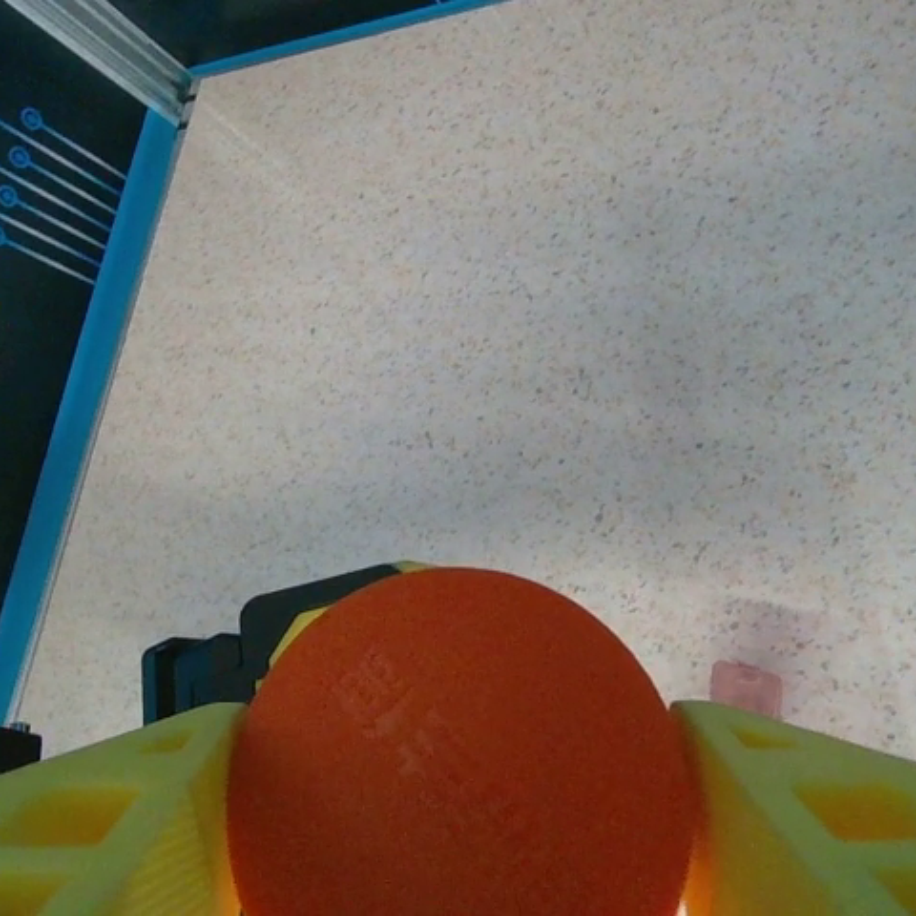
[INFO] depth of the round orange cap at (462, 752): 82 mm
